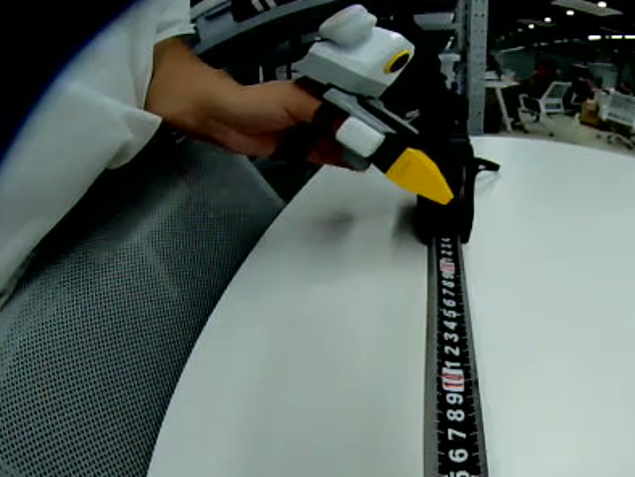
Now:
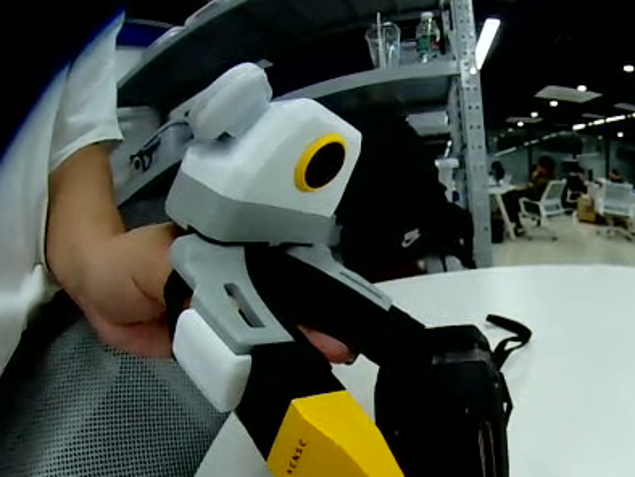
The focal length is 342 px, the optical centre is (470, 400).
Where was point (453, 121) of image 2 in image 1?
[459, 21]
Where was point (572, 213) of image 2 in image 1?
[575, 115]
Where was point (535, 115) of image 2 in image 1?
[549, 20]
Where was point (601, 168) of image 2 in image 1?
[612, 79]
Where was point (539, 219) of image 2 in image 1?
[538, 115]
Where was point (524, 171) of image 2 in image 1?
[529, 70]
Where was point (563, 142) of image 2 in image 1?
[575, 49]
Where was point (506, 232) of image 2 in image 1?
[503, 124]
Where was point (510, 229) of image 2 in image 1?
[507, 122]
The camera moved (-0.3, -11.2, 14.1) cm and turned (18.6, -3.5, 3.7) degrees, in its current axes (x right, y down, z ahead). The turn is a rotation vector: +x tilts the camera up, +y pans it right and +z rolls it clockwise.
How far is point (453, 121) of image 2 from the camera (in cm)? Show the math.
Match in image 1: (459, 21)
Lens distortion: too large to triangulate
Depth by eye ≈ 109.7 cm
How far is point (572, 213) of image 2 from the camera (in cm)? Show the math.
Match in image 1: (575, 115)
Lens distortion: too large to triangulate
Depth by eye ≈ 429.0 cm
